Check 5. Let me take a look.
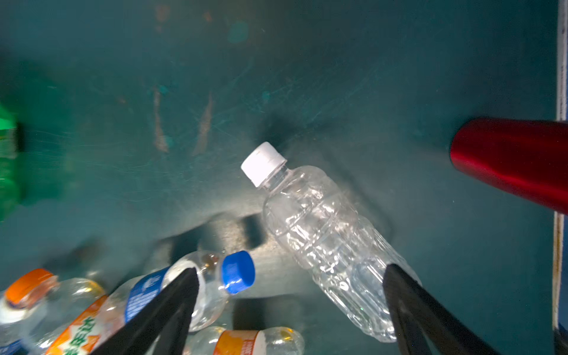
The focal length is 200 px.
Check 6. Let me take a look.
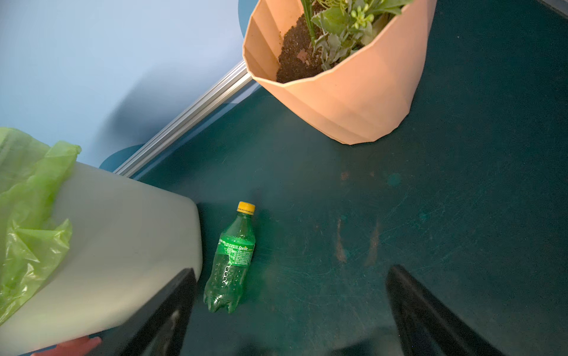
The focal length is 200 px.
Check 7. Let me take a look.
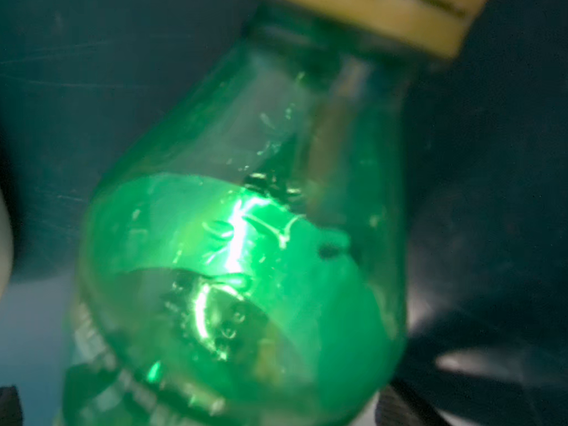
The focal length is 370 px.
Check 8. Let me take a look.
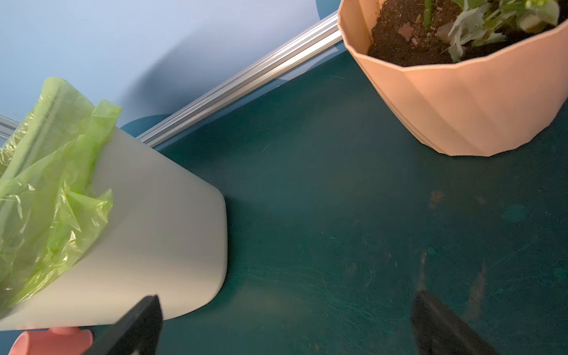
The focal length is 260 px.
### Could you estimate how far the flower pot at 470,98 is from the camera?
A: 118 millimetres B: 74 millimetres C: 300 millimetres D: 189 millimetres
D

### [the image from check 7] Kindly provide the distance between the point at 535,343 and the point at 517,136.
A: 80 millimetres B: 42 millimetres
B

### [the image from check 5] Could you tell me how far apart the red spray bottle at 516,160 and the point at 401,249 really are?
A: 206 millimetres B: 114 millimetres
B

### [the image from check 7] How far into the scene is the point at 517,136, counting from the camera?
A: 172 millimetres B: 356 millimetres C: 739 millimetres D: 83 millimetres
D

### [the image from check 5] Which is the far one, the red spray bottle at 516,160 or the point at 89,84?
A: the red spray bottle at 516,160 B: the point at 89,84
B

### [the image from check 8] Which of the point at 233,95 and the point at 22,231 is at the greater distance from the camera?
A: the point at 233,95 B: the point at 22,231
A

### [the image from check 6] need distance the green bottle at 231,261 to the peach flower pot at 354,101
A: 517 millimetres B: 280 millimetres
B

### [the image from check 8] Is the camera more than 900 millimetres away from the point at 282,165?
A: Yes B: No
B

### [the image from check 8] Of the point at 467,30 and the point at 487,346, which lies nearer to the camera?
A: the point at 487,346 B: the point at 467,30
A

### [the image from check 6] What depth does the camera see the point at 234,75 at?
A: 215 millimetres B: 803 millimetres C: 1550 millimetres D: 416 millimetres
D

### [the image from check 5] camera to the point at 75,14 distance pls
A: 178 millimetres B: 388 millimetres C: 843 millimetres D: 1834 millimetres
A

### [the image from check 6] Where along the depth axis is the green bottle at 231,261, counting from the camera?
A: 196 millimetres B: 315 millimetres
B

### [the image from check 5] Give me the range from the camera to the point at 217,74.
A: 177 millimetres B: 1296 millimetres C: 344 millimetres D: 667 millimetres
A

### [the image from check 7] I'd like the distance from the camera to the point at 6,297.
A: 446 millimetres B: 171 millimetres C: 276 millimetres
B

